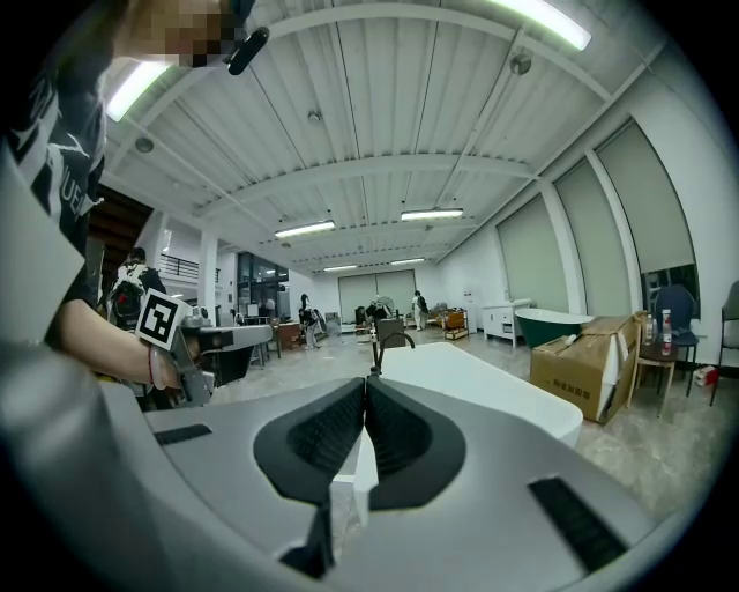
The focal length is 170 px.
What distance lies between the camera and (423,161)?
1935mm

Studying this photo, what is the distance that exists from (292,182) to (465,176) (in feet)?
8.81

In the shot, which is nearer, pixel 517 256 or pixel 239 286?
pixel 517 256

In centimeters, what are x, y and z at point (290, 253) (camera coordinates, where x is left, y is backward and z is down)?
(227.7, -478.7, -111.8)

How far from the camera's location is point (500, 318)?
9.637ft

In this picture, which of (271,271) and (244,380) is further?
(271,271)

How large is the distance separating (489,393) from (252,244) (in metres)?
4.91

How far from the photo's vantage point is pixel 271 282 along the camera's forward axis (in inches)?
206.43

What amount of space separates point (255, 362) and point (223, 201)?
3341mm

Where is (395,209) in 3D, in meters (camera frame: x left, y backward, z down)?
(-0.561, -3.370, -1.692)

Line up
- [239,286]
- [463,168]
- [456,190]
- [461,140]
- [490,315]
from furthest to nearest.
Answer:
1. [239,286]
2. [490,315]
3. [456,190]
4. [463,168]
5. [461,140]

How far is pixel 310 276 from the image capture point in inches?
205.78

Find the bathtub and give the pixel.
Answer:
(547, 328)

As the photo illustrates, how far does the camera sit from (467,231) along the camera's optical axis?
4.28 m

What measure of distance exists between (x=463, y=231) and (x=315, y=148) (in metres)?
4.25

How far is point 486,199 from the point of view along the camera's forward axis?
295.9cm

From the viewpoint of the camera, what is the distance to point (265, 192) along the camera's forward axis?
6.778ft

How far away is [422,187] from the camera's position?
269.0cm
